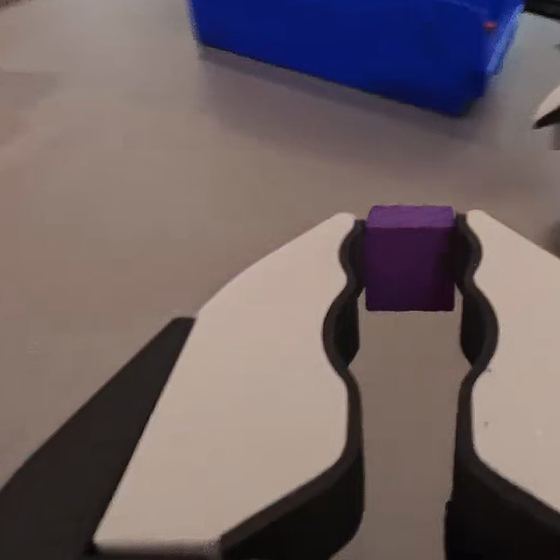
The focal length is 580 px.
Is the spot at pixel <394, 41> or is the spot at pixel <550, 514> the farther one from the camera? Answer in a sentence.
The spot at pixel <394, 41> is further away.
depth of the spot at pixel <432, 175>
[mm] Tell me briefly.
Roughly 444 mm from the viewpoint.
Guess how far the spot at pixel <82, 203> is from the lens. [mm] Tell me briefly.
Close to 416 mm.
